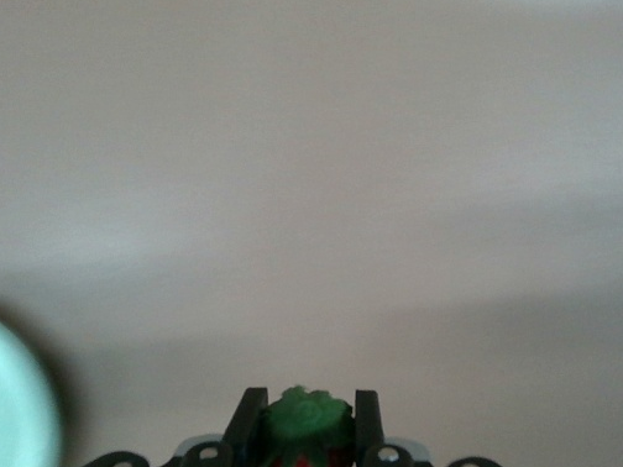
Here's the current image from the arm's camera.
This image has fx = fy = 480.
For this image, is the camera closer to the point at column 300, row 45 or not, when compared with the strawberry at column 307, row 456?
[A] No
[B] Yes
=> [A] No
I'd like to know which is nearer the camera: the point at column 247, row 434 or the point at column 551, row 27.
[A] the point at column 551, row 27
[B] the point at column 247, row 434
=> [B] the point at column 247, row 434
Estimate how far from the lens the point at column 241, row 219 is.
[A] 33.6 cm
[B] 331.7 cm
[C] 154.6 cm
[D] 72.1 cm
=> [A] 33.6 cm
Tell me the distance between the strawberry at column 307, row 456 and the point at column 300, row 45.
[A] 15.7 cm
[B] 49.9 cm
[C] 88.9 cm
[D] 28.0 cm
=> [D] 28.0 cm
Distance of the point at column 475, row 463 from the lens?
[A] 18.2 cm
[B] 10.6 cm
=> [B] 10.6 cm
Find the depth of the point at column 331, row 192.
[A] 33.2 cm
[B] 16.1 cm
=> [A] 33.2 cm
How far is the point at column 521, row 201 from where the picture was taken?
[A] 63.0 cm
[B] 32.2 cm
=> [B] 32.2 cm
